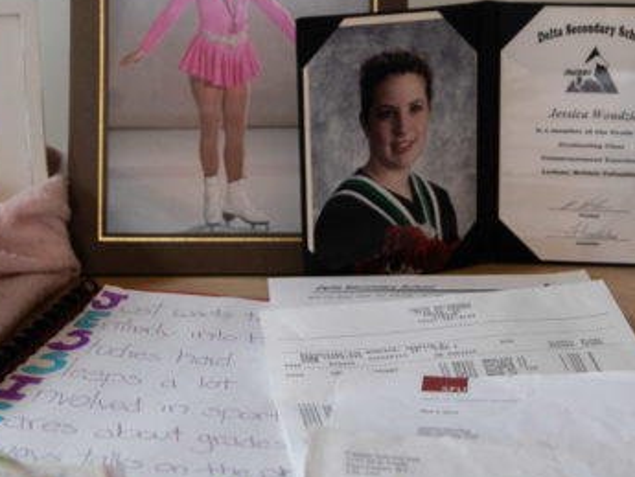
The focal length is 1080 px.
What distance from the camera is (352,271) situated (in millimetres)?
1046

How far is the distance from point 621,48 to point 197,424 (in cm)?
54

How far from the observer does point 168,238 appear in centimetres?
108

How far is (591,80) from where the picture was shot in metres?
1.02

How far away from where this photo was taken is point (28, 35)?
1.02m

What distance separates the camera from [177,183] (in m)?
1.07

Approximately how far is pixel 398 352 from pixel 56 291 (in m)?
0.35

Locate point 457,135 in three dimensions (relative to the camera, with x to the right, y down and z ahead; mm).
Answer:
(136, -100, 1036)

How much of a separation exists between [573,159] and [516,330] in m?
0.23

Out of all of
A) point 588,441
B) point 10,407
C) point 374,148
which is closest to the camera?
point 588,441

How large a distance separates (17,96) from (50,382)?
303 millimetres

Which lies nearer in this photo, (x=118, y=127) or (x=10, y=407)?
(x=10, y=407)

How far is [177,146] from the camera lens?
1071mm

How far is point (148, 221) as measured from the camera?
1.08m

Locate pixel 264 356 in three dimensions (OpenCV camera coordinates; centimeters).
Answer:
(-4, 9, 88)

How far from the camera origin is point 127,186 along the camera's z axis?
1080mm

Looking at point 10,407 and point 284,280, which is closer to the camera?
point 10,407

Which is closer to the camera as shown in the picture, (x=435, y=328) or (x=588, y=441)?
(x=588, y=441)

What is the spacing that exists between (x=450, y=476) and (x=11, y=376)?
38 centimetres

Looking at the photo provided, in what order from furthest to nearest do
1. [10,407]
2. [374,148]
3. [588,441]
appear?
[374,148] > [10,407] > [588,441]

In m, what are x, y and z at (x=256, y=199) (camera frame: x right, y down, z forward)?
(-0.06, -0.04, 1.07)

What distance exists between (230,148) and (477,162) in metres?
0.24

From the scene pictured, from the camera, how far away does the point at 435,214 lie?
1040 millimetres
